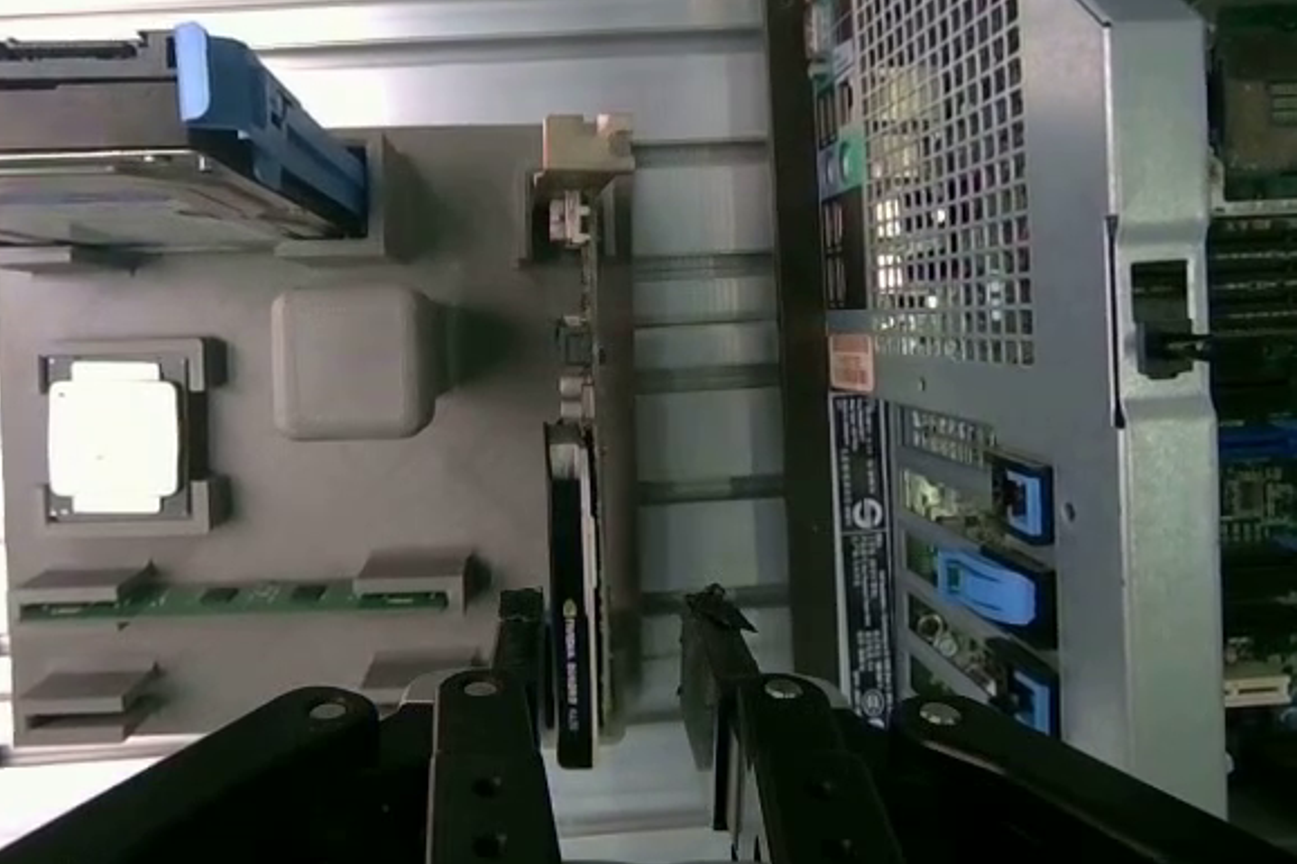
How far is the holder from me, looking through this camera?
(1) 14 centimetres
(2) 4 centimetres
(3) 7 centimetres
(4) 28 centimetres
(4)
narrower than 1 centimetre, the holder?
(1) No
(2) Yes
(1)
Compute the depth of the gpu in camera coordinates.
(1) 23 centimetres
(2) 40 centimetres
(1)
